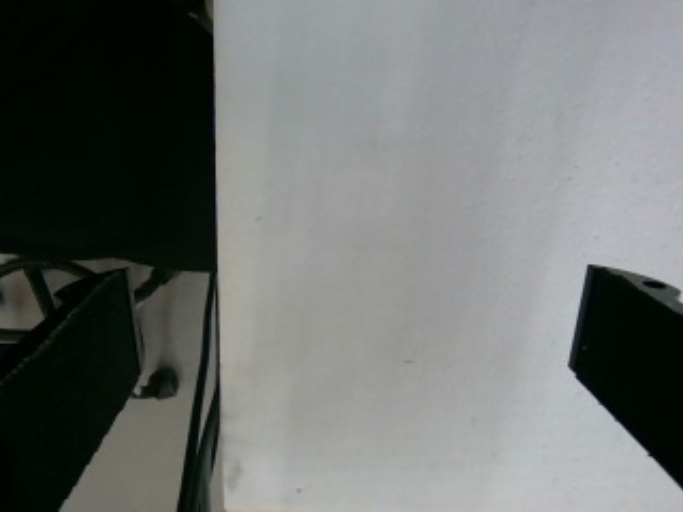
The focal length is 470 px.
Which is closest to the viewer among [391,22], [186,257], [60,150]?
[391,22]

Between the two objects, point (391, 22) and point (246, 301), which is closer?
point (391, 22)

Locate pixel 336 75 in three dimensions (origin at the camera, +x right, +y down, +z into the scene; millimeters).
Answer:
(-3, -81, 208)

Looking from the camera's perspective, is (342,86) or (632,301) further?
(342,86)

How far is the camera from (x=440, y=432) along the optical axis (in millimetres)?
262

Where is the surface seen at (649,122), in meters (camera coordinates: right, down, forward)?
(0.142, -0.062, 0.226)

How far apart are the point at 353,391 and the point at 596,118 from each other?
0.178 meters

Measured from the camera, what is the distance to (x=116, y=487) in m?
0.984

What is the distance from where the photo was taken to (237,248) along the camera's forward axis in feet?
0.737

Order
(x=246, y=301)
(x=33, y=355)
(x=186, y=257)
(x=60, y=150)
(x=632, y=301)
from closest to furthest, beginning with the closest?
(x=33, y=355) < (x=632, y=301) < (x=246, y=301) < (x=60, y=150) < (x=186, y=257)

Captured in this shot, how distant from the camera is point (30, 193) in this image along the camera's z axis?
29.9 centimetres

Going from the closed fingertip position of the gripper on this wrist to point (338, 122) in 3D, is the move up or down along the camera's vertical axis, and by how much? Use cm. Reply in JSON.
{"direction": "up", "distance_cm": 6.8}

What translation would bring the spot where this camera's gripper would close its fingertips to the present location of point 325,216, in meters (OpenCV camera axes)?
(-0.008, -0.025, 0.111)

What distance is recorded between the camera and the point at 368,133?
215mm

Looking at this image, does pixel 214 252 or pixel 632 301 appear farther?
pixel 214 252

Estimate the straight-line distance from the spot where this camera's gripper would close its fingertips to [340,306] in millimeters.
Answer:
126

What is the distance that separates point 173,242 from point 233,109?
166mm

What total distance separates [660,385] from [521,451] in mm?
214

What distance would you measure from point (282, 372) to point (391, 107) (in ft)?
0.471

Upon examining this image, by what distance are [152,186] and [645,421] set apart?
30.8 cm

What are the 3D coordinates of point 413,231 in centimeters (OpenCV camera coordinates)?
(3.4, -1.2, 23.0)

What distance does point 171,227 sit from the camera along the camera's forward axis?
0.334m

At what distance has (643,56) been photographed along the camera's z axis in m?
0.217

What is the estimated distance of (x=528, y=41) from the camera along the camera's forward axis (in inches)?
8.31

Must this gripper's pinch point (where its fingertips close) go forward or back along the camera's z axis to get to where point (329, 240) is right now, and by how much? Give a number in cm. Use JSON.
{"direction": "forward", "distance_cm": 11.5}

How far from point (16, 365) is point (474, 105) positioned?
0.206 meters

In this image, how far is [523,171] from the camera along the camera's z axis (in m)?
0.226
